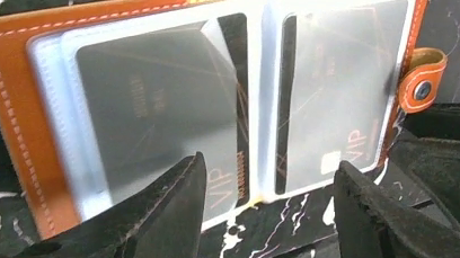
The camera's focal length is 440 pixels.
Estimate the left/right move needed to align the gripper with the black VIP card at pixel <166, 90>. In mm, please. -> 32 mm left
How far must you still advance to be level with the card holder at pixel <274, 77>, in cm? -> ~3.1 cm
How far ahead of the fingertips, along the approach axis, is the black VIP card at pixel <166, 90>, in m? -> ~0.013 m
